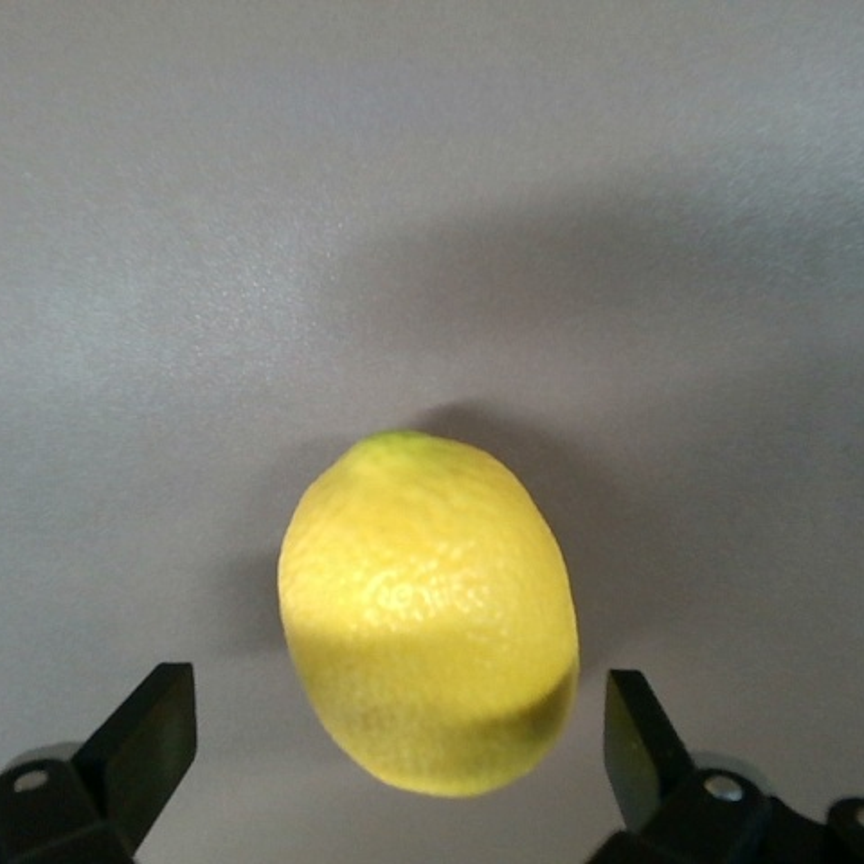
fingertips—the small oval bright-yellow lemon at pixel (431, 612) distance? It's 2.1 in.
